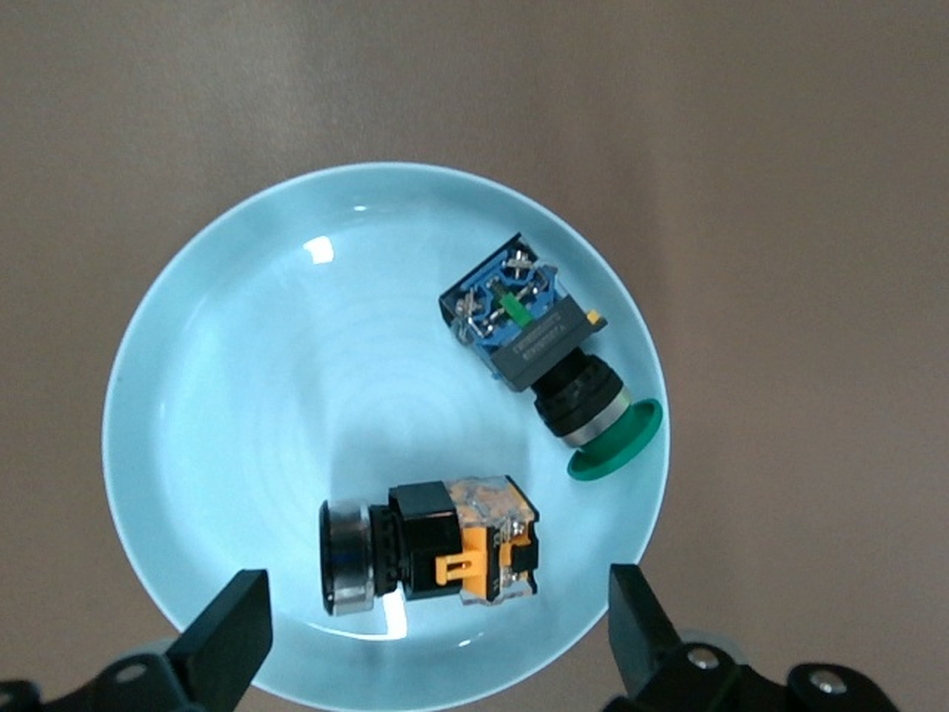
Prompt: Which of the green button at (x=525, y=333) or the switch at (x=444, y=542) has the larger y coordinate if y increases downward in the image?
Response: The switch.

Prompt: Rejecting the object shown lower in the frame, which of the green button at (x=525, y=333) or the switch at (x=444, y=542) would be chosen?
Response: The green button.

